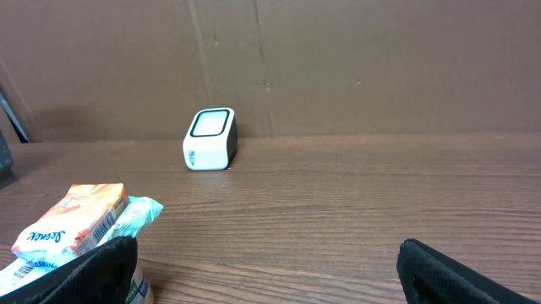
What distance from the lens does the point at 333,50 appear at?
54.4 cm

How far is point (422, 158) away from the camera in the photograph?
1.583 ft

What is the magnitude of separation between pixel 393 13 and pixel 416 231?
0.388m

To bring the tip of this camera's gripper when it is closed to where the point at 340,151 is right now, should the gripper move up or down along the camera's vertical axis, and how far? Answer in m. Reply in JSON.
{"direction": "up", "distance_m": 0.034}

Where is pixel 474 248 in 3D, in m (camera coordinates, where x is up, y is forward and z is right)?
(-0.108, 0.300, 0.228)

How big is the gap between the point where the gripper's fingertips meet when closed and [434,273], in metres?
0.050

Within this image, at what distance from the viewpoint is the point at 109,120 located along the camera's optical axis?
76.9 cm

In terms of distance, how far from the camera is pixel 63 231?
20.9 cm

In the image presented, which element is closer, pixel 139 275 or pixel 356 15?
pixel 139 275

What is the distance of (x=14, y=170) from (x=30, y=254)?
0.647 m

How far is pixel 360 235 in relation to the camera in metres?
0.339

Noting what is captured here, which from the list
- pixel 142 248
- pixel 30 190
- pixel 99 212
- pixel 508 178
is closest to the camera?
pixel 99 212

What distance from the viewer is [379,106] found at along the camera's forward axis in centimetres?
57.1

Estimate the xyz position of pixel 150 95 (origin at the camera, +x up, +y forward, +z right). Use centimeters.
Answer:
(14.2, 69.3, -29.7)

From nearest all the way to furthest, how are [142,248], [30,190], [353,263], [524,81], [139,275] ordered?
[139,275], [353,263], [142,248], [524,81], [30,190]

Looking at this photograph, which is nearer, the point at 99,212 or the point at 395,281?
the point at 99,212

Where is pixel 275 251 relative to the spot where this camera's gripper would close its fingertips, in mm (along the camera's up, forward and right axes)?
(-87, 239, 10)

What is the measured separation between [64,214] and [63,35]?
2.203ft

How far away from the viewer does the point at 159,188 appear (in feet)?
1.650

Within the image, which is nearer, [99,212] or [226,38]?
[99,212]

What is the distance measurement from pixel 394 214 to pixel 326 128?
0.955 ft

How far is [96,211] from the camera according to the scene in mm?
229

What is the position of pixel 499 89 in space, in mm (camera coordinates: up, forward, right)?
(116, 507, 432)

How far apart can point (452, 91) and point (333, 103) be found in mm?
227

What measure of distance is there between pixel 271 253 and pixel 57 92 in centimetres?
80.5

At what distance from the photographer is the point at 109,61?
0.682 m

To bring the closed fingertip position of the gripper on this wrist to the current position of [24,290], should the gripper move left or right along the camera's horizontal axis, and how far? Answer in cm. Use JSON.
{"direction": "left", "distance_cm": 5.3}
